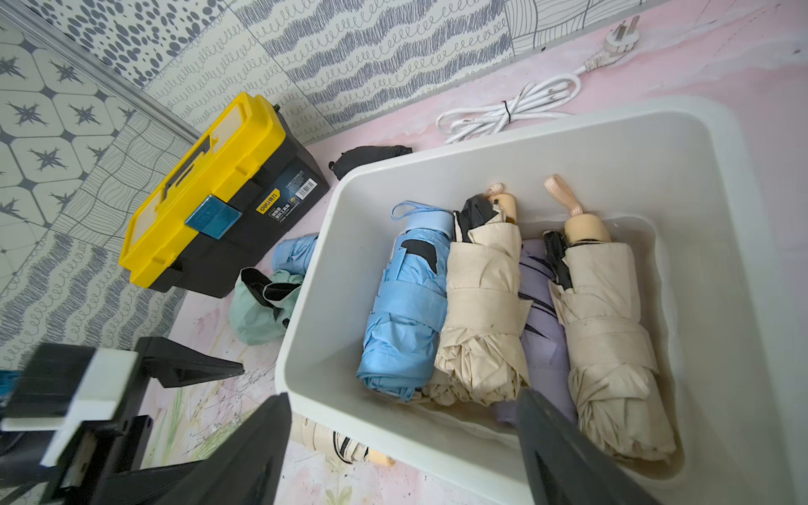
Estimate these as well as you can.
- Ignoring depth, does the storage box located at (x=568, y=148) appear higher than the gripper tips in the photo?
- Yes
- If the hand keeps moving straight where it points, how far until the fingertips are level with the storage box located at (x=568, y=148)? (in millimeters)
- Roughly 149 mm
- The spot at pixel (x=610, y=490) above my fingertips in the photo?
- No
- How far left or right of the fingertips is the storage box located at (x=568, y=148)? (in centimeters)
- Right by 11.8 cm
